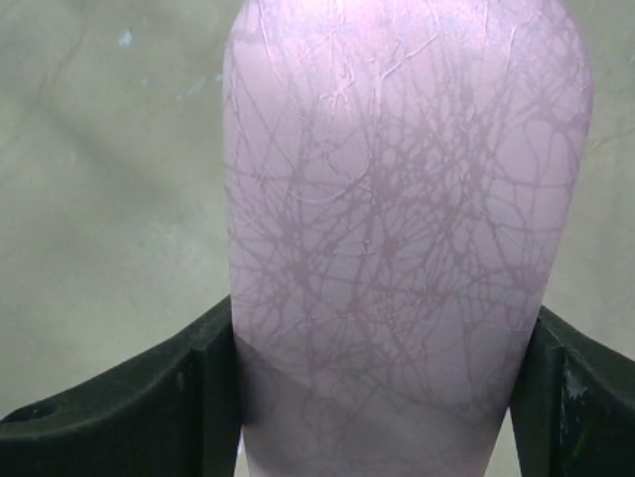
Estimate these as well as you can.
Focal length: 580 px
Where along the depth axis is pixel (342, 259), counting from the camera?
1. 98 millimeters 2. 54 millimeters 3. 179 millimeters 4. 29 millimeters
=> 1
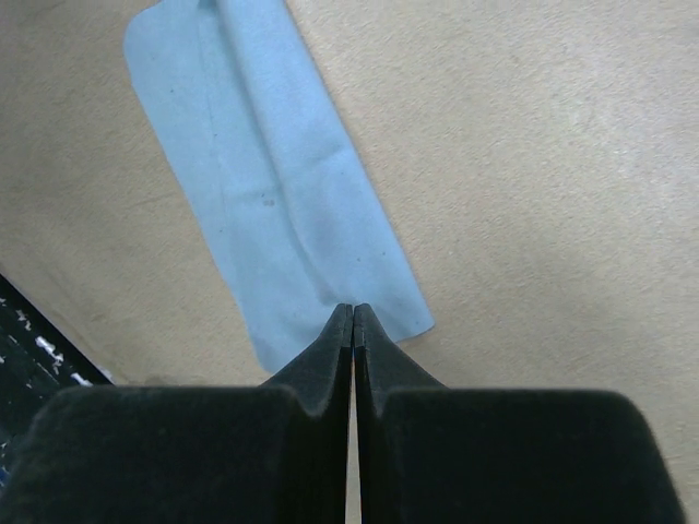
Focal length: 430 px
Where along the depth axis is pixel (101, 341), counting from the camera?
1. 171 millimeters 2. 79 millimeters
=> 1
